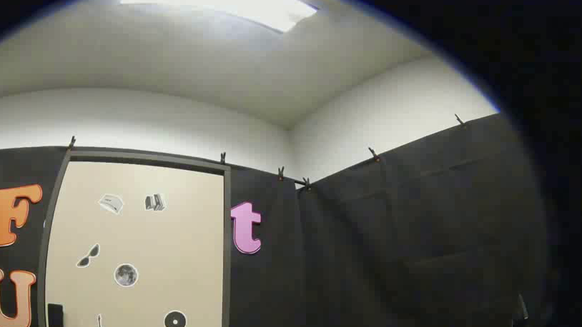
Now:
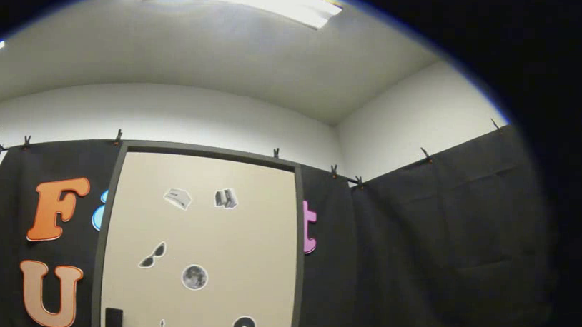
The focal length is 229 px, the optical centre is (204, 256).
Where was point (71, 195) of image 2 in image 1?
[25, 201]
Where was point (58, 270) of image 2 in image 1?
[13, 275]
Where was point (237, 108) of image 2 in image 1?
[189, 113]
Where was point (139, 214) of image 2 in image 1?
[77, 219]
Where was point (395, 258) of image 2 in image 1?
[342, 254]
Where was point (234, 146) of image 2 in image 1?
[183, 151]
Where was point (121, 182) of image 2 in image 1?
[63, 188]
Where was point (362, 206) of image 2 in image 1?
[309, 206]
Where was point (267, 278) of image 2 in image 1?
[194, 274]
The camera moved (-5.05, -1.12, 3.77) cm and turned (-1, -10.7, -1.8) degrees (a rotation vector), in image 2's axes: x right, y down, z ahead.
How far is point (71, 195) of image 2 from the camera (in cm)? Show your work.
Match in image 1: (25, 201)
Lens distortion: too large to triangulate
Depth by eye ≈ 85.8 cm
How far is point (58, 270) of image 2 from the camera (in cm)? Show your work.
Match in image 1: (13, 275)
Lens distortion: too large to triangulate
Depth by eye ≈ 81.6 cm
